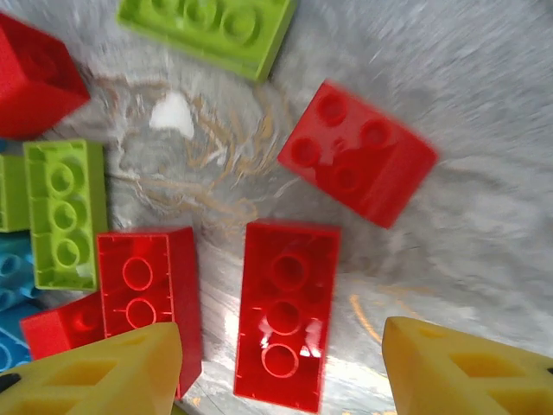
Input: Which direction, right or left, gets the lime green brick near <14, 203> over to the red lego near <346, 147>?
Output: right
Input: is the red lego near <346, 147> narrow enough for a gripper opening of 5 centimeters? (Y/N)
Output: Y
